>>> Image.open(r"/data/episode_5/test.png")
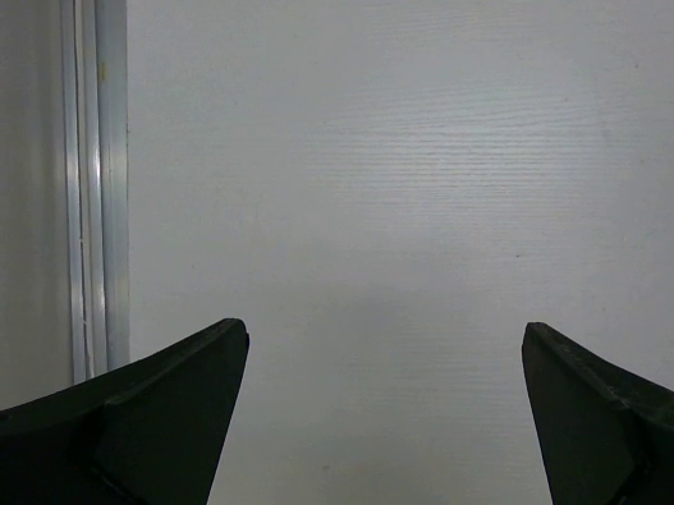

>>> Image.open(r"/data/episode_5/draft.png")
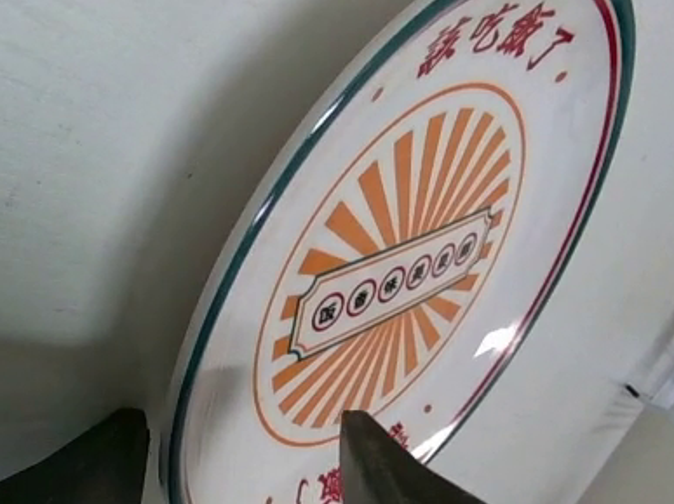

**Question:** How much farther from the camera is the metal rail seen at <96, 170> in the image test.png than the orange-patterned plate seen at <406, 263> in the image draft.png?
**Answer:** 21.1 centimetres

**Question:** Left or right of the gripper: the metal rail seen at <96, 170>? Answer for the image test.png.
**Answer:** left

